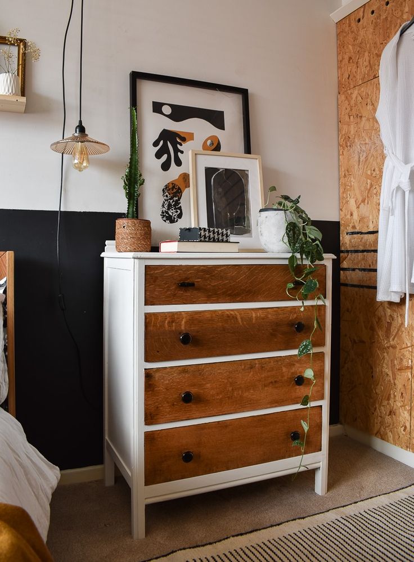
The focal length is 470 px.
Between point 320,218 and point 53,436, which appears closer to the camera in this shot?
point 53,436

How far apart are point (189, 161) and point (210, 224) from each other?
1.01 ft

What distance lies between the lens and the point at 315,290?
187 cm

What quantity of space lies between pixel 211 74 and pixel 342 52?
0.80 metres

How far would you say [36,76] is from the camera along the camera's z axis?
6.48 ft

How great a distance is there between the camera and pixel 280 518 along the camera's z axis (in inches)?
71.5

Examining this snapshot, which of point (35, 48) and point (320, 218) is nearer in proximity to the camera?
point (35, 48)

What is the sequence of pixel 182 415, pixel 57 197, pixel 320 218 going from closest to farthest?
pixel 182 415 < pixel 57 197 < pixel 320 218

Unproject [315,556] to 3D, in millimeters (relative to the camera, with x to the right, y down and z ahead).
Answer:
(364, 925, 1588)

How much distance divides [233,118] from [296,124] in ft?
1.25

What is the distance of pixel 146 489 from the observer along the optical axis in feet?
5.44

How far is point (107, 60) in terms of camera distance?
2.09 m

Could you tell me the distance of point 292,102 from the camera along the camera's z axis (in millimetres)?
2492

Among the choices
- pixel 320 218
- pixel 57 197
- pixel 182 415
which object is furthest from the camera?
pixel 320 218

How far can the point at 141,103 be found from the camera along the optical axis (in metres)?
2.14

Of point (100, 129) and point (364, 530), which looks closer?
point (364, 530)

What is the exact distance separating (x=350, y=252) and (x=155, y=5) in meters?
1.56

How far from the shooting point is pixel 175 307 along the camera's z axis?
1.68 m

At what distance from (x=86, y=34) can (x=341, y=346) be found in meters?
2.02

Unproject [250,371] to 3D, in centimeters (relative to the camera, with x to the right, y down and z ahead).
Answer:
(16, 34, 180)

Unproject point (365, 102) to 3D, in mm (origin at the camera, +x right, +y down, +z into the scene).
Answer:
(817, -920, 2436)

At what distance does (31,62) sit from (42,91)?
12 cm

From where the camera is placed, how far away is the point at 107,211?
2104mm
